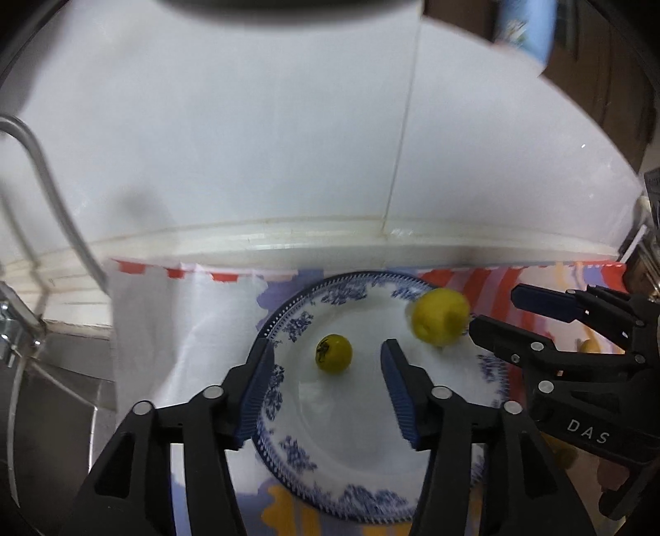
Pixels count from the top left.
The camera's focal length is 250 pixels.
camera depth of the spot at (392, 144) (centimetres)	17.3
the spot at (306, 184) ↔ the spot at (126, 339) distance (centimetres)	18.1
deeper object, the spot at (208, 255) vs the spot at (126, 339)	spot at (208, 255)
